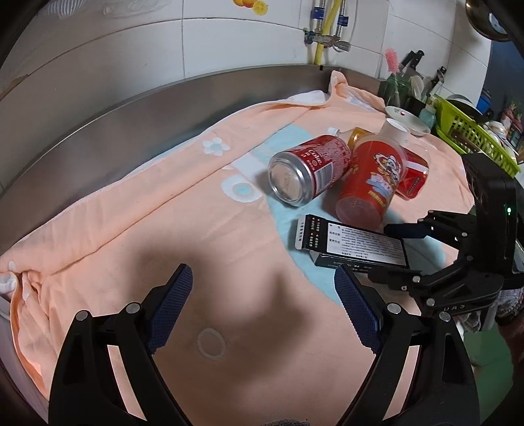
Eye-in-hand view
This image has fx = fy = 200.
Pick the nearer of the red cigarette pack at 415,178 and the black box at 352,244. the black box
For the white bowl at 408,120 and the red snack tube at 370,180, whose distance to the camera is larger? the white bowl
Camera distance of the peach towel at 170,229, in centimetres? 20.6 centimetres
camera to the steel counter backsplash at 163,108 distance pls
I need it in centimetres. 23.8 centimetres
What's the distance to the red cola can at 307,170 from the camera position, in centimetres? 19.3 centimetres
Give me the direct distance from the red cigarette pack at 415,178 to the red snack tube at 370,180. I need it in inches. 4.7 inches
